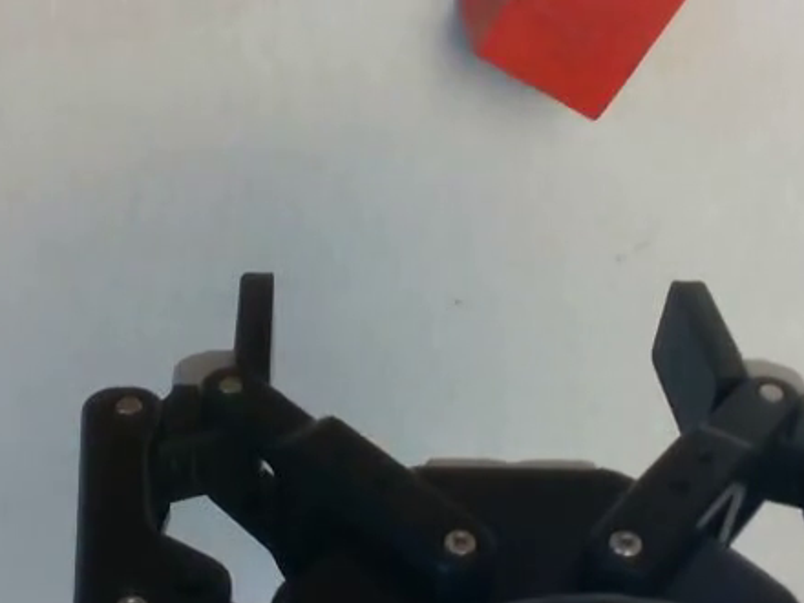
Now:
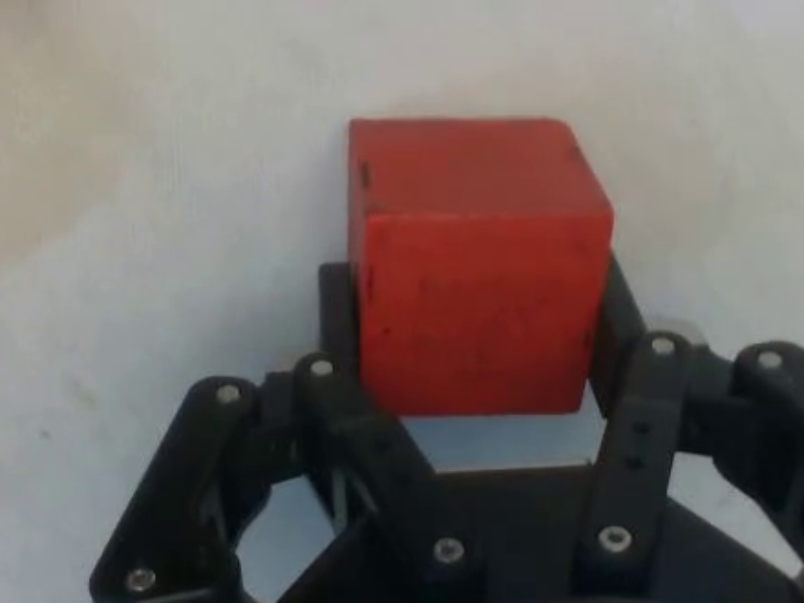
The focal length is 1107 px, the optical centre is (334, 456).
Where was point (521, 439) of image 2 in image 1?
[516, 152]
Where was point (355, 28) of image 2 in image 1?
out of view
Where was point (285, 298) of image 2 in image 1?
out of view
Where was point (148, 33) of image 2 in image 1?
out of view
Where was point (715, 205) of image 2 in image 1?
[716, 24]
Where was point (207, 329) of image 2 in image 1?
out of view
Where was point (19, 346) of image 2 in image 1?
out of view
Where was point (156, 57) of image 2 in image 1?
out of view
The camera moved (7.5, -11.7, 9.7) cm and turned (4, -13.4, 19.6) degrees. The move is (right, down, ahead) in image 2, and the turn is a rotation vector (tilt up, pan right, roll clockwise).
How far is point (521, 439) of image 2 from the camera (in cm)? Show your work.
Match in image 1: (516, 152)
Lens distortion: small
Corrected for the turn = (516, 152) rotated by (-4, 13.4, -19.6) degrees = (679, 128)
Shift in y = 128 - 439 = -311 px
Pixels from centre = 128 - 456 = -328 px
Depth = (focal length * move down - pixels from centre * move ahead) / shift = (1107 * (-11.7) - (-328) * 9.7) / (-311) = (-12951.9 - (-3181.6)) / (-311) = -9770.3 / (-311) = 31.4 cm
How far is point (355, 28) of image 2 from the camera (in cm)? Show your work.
Match in image 1: out of view, so can't triangulate
Estimated depth ~ 24.3 cm
